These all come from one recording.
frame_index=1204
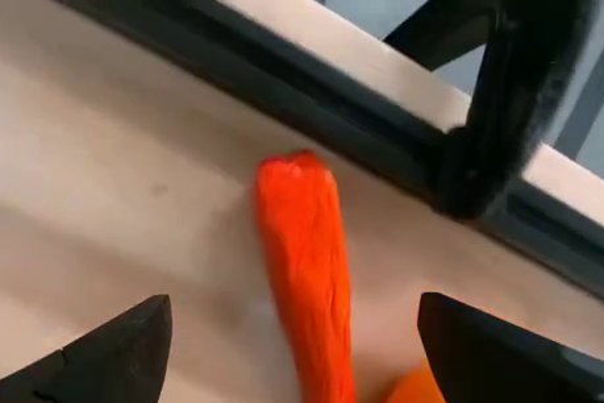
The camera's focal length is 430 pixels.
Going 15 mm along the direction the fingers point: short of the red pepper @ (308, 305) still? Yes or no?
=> yes
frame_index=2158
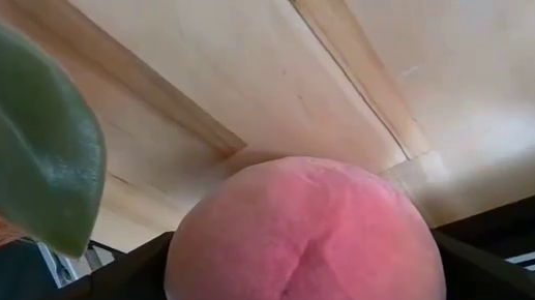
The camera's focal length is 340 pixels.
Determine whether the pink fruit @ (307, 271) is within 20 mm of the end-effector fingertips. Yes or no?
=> no
